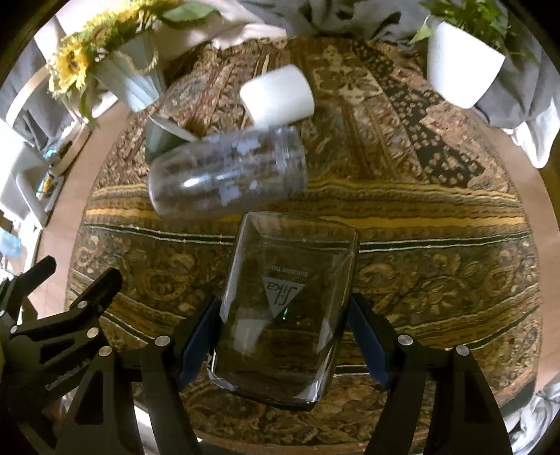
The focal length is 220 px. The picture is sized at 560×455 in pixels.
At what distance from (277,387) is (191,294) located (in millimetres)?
122

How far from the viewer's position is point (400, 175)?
18.9 cm

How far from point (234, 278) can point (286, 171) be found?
8.6 centimetres

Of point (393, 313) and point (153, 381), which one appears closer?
point (153, 381)

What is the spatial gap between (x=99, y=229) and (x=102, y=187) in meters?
0.08

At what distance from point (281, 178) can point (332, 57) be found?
354 millimetres

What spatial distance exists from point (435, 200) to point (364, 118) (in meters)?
0.13

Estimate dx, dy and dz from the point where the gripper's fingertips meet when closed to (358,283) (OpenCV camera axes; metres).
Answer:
(0.058, -0.002, 0.030)

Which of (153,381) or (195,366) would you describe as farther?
(195,366)

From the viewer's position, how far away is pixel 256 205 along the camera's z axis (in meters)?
0.17

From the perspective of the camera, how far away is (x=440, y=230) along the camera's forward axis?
16.4 cm

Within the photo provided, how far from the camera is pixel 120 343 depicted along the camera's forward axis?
16.0cm

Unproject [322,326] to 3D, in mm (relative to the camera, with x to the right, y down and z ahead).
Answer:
(17, 38, 88)

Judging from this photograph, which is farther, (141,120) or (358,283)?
(141,120)

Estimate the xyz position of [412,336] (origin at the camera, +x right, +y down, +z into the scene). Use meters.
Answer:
(0.104, 0.077, 0.137)

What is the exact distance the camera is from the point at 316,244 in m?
0.10

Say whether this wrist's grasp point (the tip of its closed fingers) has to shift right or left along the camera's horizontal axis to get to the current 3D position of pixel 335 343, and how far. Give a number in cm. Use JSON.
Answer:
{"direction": "right", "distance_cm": 2.2}

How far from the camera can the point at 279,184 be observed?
0.502ft

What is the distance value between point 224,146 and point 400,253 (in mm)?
164

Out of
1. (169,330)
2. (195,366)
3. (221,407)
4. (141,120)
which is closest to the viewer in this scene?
(195,366)

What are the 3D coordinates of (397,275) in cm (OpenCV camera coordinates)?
(9.3, 2.9, 15.7)

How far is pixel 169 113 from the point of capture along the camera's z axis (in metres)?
0.28

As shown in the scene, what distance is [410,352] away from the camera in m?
0.06

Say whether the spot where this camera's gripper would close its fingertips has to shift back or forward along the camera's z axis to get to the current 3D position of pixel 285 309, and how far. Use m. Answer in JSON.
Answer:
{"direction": "back", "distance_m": 0.038}

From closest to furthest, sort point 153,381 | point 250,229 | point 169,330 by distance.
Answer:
point 153,381 → point 250,229 → point 169,330

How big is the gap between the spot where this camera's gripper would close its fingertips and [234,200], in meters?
0.08

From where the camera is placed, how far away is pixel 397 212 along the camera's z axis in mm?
175
